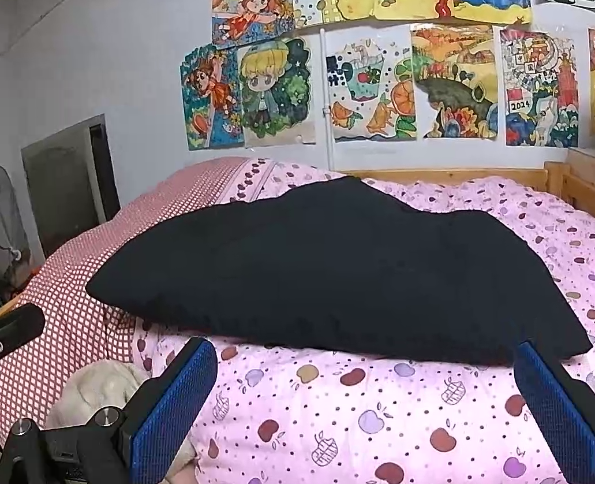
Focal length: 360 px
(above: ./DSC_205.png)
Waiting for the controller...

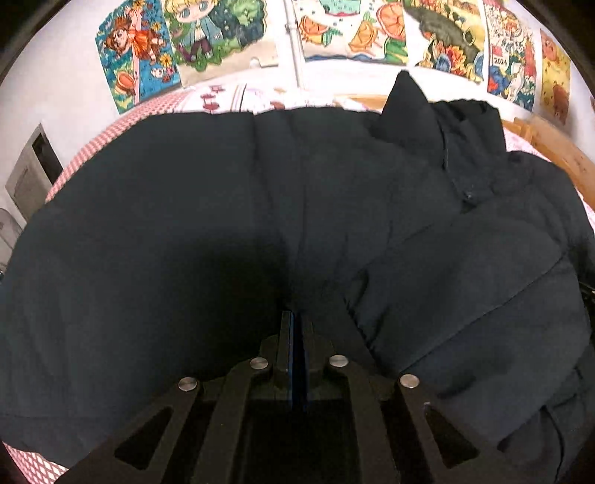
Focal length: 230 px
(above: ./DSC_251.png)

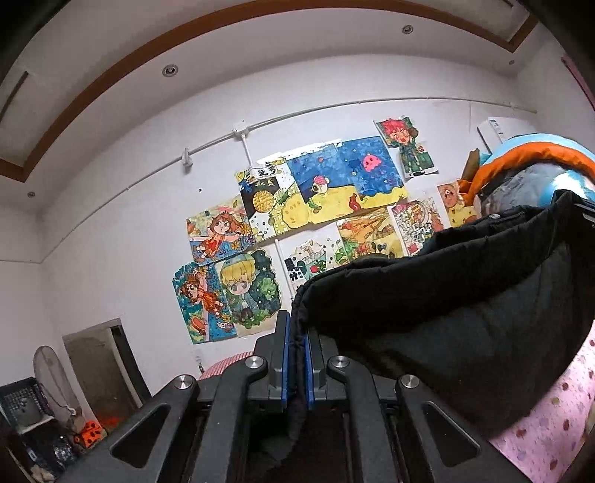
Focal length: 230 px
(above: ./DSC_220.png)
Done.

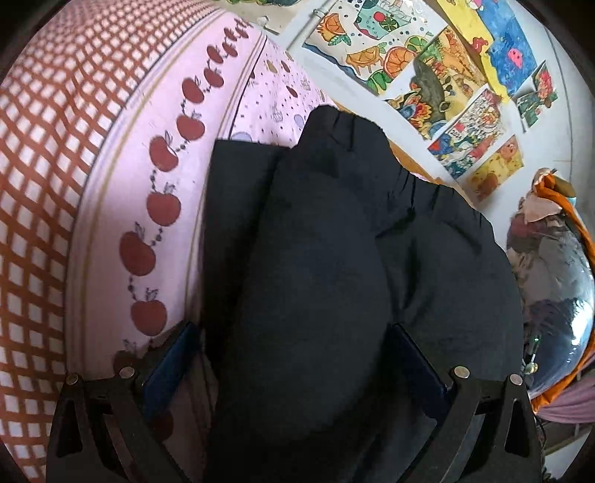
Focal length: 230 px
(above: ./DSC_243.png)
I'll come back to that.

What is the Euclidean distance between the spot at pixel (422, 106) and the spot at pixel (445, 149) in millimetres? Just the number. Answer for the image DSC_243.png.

217

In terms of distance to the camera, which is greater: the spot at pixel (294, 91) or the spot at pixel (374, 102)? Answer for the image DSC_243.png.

spot at pixel (374, 102)

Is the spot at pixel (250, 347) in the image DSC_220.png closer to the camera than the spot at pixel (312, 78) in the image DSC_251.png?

No

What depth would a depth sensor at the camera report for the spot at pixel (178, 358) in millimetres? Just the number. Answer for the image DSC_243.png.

79

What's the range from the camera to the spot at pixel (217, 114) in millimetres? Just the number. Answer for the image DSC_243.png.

113

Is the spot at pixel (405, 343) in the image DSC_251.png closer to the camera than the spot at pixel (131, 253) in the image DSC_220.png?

Yes

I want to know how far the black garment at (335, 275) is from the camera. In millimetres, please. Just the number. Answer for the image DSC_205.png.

298

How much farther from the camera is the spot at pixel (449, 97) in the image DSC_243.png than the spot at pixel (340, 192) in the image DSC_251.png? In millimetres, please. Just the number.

311

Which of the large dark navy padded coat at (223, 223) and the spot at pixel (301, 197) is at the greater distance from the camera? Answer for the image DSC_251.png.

spot at pixel (301, 197)

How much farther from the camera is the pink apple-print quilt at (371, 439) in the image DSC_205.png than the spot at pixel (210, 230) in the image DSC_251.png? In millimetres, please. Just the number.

120

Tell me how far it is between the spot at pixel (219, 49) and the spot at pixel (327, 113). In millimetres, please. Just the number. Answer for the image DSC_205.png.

458

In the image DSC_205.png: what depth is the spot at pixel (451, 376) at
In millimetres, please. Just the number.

257

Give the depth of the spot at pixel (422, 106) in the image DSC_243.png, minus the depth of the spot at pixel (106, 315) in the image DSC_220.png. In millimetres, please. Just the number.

-527

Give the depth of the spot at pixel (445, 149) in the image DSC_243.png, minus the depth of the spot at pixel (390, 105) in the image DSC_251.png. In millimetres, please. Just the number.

428

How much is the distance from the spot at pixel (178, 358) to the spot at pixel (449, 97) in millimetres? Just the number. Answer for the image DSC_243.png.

846

